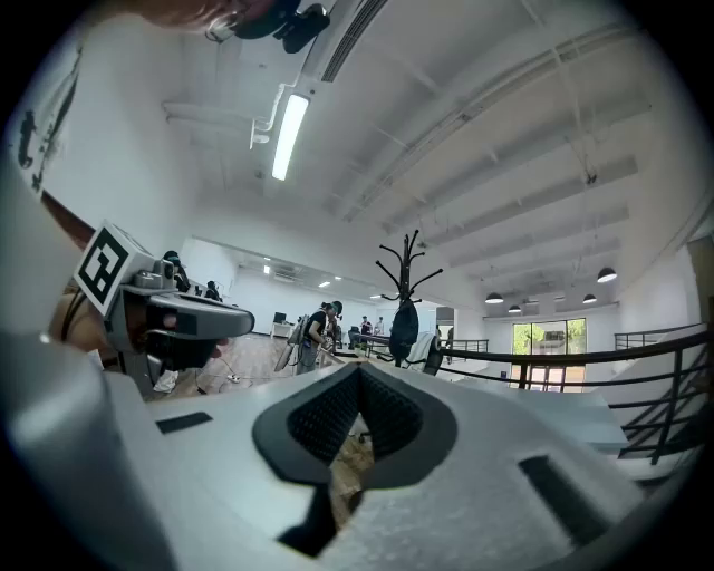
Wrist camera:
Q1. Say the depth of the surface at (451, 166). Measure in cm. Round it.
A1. 214 cm.

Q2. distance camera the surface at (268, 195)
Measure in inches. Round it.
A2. 114 in.

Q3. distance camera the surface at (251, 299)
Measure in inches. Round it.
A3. 237 in.

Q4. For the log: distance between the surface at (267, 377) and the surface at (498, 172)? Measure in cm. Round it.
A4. 526 cm.

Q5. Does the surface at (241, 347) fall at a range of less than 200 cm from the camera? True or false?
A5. False.

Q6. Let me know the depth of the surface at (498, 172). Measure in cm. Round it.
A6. 191 cm.

